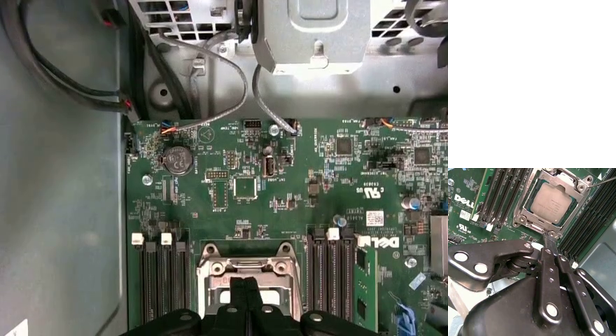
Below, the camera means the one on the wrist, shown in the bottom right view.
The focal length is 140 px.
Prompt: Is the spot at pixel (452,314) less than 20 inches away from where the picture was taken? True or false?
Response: True.

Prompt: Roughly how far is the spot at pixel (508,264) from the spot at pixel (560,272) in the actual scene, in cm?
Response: 4.3 centimetres.

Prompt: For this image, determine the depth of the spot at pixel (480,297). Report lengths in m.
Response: 0.070 metres.

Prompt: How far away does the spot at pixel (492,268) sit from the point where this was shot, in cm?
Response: 7.7 centimetres.

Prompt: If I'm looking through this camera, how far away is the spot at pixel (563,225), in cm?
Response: 19.4 centimetres.

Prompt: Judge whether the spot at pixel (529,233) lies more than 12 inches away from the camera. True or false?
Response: False.

